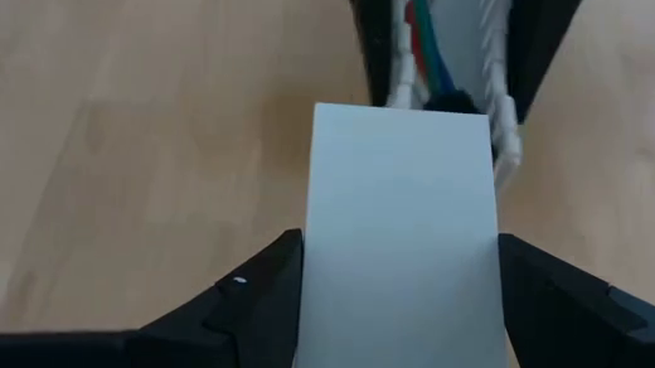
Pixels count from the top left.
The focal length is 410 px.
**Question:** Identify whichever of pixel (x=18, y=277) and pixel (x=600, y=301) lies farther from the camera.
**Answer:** pixel (x=18, y=277)

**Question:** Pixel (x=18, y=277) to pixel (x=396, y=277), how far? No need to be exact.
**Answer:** 15 cm

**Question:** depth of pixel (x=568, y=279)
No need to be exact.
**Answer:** 7 cm

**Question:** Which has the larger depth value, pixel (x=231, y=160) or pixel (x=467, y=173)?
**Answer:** pixel (x=231, y=160)

